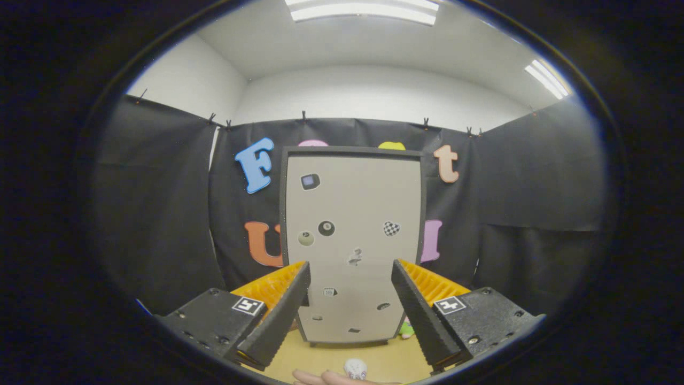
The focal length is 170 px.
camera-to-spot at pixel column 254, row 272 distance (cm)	90
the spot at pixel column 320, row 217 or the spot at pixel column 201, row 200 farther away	spot at pixel column 201, row 200
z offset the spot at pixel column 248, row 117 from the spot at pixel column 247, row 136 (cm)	47
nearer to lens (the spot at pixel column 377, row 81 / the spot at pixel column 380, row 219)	spot at pixel column 380, row 219
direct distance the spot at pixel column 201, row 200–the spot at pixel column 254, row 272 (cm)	65
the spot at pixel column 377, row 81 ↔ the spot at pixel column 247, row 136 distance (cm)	135
